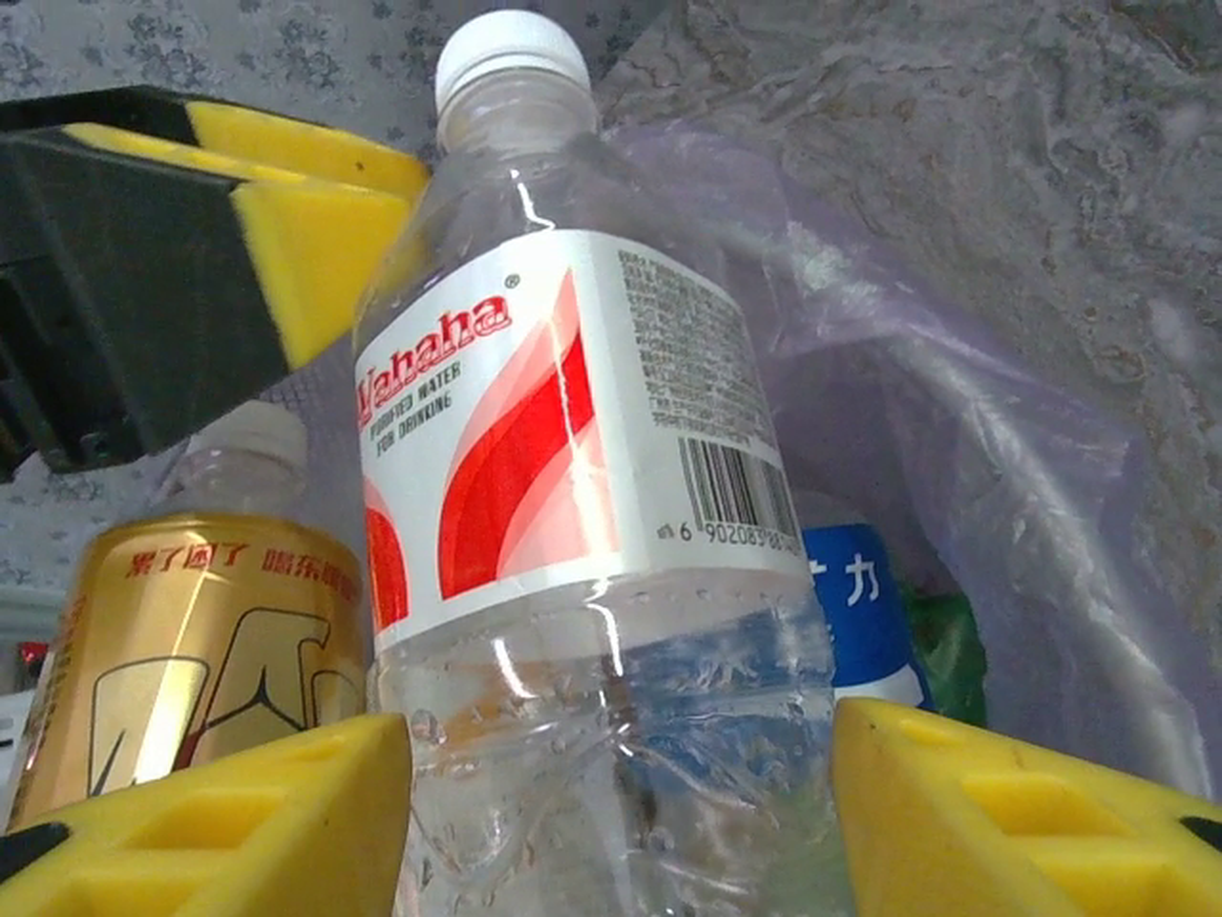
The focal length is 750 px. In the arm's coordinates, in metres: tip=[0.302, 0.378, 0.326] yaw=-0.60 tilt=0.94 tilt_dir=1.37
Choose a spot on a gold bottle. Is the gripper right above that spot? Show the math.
Gold bottle: pixel (182, 660)
Where the gripper would land: (622, 741)
Offset right in the image ≈ -0.102 m
Offset up in the image ≈ 0.018 m
Image right, in the arm's axes = (cos(yaw), sin(yaw)) = (cos(-0.60), sin(-0.60)) = (0.825, -0.565)
Image up, in the arm's axes = (-sin(yaw), cos(yaw)) = (0.565, 0.825)
Move = offset right * image right + offset up * image up = -0.102 * (0.825, -0.565) + 0.018 * (0.565, 0.825) = (-0.074, 0.072) m
New position = tip + move = (0.302, 0.378) + (-0.074, 0.072) = (0.228, 0.450) m
Distance to move = sqrt((-0.074)^2 + 0.072^2) = 0.103 m
Lined up (within 0.02 m)? 0.103 >= 0.02, so no
